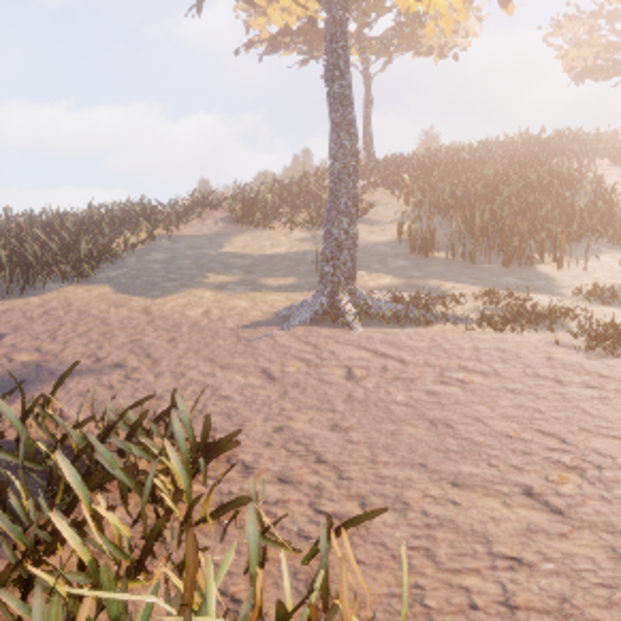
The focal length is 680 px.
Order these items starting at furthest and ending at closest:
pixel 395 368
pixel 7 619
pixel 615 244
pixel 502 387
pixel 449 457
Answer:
pixel 615 244 > pixel 395 368 > pixel 502 387 > pixel 449 457 > pixel 7 619

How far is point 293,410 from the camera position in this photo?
8.68 m

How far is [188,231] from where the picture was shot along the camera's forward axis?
24.0 meters

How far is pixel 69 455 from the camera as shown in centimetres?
739

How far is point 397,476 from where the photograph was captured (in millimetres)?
6650

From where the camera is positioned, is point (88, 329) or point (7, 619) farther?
point (88, 329)

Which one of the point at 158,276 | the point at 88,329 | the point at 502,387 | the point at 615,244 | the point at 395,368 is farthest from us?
the point at 615,244

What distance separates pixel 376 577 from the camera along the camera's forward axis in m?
4.93

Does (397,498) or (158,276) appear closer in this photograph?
(397,498)

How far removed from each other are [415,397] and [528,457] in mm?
2215

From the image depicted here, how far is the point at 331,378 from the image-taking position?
995cm

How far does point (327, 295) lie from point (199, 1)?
1031 cm

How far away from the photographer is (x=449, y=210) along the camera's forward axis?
24.6 meters

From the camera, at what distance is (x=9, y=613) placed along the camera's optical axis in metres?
4.25

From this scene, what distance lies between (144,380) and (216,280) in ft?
24.4

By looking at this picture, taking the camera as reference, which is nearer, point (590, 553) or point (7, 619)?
point (7, 619)

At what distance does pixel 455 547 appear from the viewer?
5316 millimetres

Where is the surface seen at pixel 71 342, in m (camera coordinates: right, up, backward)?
(-4.12, -0.58, -12.17)

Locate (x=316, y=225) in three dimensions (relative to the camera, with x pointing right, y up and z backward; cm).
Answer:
(30, 302, -2452)

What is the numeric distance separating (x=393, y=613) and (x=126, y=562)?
1.91m

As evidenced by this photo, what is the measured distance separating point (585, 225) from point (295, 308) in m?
12.9

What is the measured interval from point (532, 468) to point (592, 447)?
0.99 meters

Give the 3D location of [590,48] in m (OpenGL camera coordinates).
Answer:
(13.10, 12.21, -31.35)
